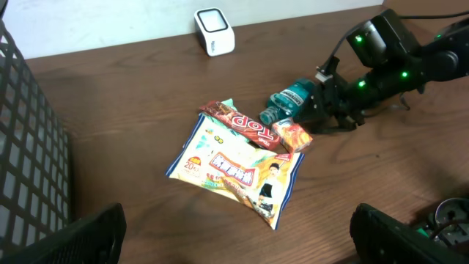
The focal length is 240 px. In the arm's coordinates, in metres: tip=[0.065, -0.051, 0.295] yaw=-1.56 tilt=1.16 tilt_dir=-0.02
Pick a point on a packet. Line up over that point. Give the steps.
Packet: pixel (233, 119)
Spot straight below the gripper: below the image
Offset right in the image: about 0.010 m
Offset up in the image: about 0.296 m
Image right, in the arm's axes = (cos(yaw), sin(yaw)) = (cos(-1.56), sin(-1.56)) = (0.011, -1.000)
Image up, in the arm's axes = (-sin(yaw), cos(yaw)) = (1.000, 0.011)
Move = offset right * image right + offset up * image up = 0.010 * (0.011, -1.000) + 0.296 * (1.000, 0.011) = (0.296, -0.007) m
Goal = tip + move = (0.065, -0.051) + (0.296, -0.007) = (0.361, -0.058) m
Length of the move = sqrt(0.296^2 + (-0.007)^2) = 0.296 m
Already lined up (within 0.02 m)? 0.296 >= 0.02, so no
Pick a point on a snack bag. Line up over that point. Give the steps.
Snack bag: pixel (239, 171)
Spot straight below the gripper: below the image
Offset right in the image: about 0.023 m
Offset up in the image: about 0.185 m
Image right, in the arm's axes = (cos(yaw), sin(yaw)) = (cos(-1.56), sin(-1.56)) = (0.011, -1.000)
Image up, in the arm's axes = (-sin(yaw), cos(yaw)) = (1.000, 0.011)
Move = offset right * image right + offset up * image up = 0.023 * (0.011, -1.000) + 0.185 * (1.000, 0.011) = (0.185, -0.021) m
Goal = tip + move = (0.065, -0.051) + (0.185, -0.021) = (0.250, -0.072) m
Length of the move = sqrt(0.185^2 + (-0.021)^2) = 0.186 m
Already lined up (within 0.02 m)? 0.186 >= 0.02, so no
